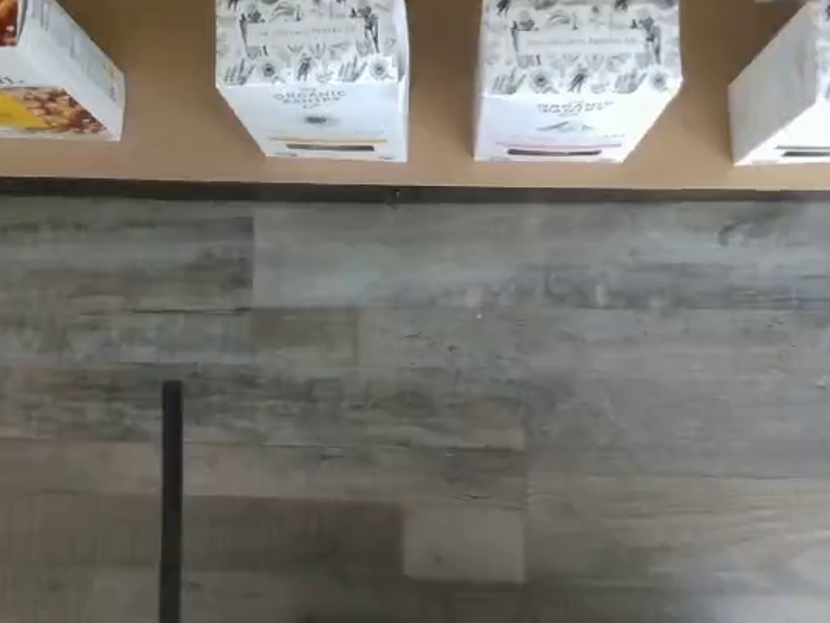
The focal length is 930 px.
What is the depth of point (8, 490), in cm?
85.9
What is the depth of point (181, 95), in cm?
79.7
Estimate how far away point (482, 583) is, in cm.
80.7
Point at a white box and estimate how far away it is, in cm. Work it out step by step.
Pixel: (312, 65)
Endpoints: (216, 74), (408, 76)
Apparent size = sqrt((408 - 216)^2 + (76 - 74)^2) = 192 px
True size ≈ 12.4 cm
Distance = focal length * true size / apparent size = 930 * 12.4 / 192 = 60.1 cm
